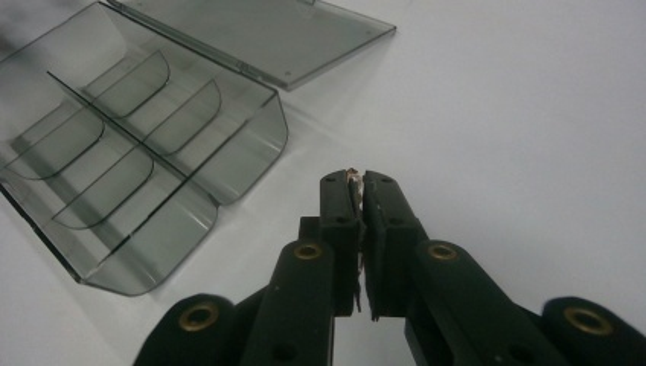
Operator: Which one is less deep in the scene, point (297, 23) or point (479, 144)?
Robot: point (479, 144)
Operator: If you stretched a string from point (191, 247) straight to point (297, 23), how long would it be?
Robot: 0.196 m
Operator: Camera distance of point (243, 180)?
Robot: 0.198 m
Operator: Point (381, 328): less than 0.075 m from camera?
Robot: no
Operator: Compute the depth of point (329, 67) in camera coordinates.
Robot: 0.239 m
